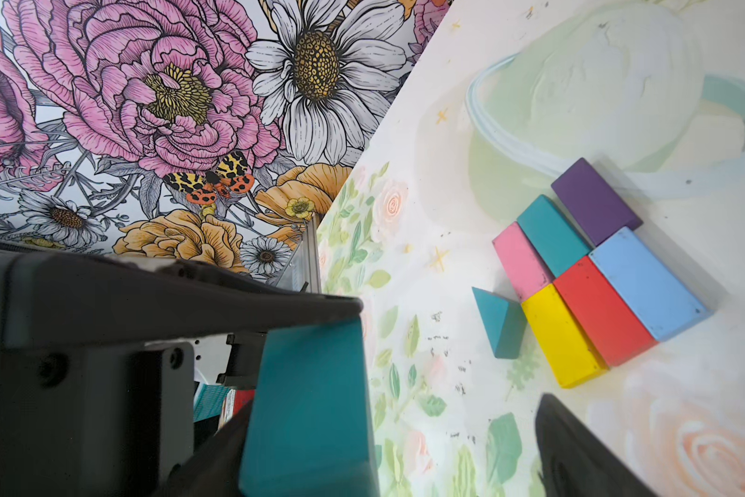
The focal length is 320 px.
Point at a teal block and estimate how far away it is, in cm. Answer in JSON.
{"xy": [284, 458], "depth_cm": 7.5}
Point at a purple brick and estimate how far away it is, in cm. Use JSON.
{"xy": [602, 214], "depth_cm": 21.6}
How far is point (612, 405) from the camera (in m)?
0.198
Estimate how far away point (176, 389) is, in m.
0.124
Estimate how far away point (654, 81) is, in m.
0.224
